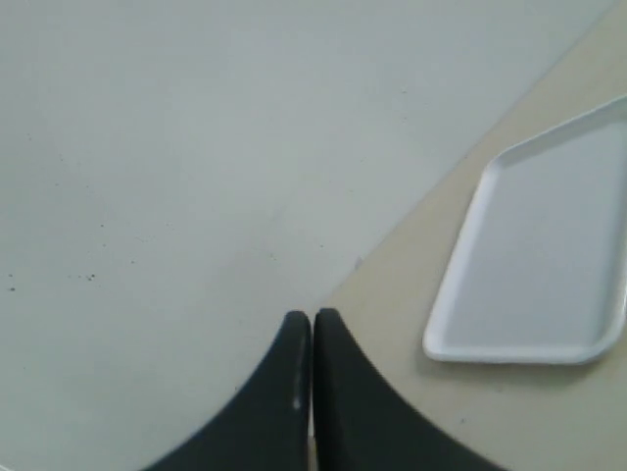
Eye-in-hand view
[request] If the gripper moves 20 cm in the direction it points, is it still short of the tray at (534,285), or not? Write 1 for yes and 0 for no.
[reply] 1
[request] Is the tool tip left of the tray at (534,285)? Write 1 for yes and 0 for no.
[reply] 1
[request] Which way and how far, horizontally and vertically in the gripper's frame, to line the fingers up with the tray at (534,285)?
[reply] right by 18.7 cm and down by 12.3 cm
